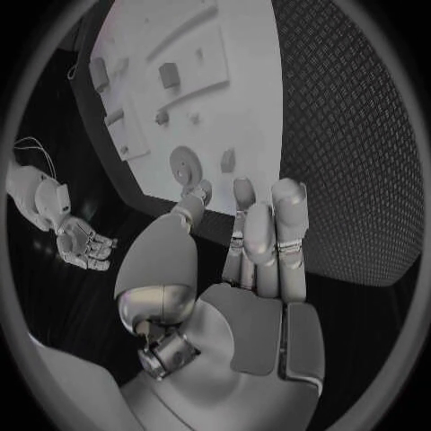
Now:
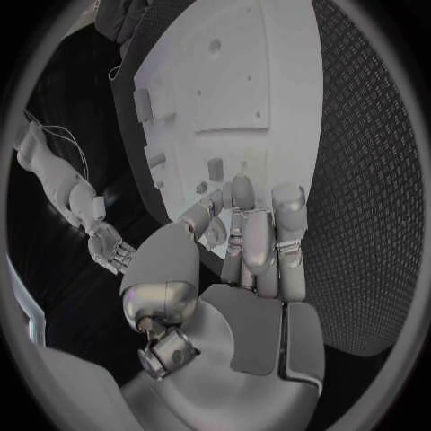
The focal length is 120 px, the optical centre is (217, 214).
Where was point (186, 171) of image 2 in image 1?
[145, 113]
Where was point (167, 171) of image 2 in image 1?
[129, 130]
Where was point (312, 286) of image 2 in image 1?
[320, 197]
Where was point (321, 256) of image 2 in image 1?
[321, 140]
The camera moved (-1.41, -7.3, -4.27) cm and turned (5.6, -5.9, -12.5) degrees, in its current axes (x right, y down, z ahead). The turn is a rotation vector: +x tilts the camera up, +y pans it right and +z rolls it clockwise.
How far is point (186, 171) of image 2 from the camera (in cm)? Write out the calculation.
Same point in image 1: (145, 113)
Lens distortion: too large to triangulate
Depth: about 21.6 cm
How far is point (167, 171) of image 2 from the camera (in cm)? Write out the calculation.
Same point in image 1: (129, 130)
Lens distortion: too large to triangulate
Depth: about 24.5 cm
